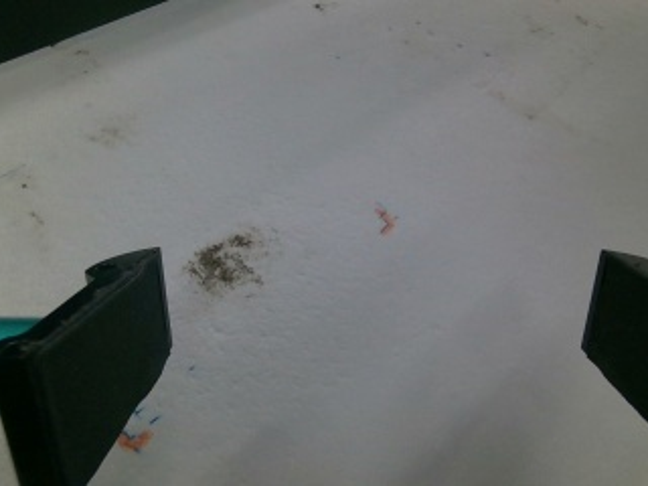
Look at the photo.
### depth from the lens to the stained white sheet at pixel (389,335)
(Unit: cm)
13.2 centimeters.

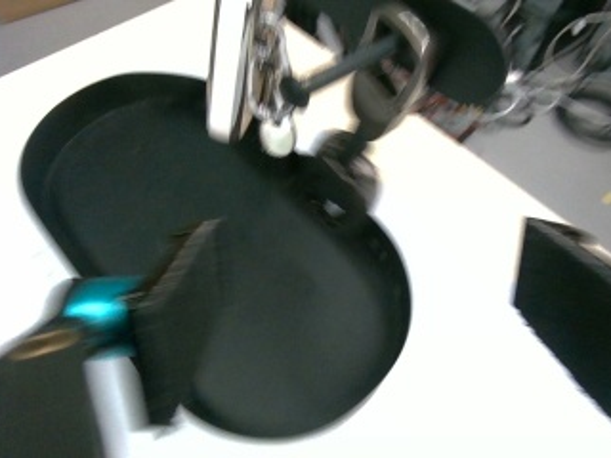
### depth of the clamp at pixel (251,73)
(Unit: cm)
16.4 centimeters.

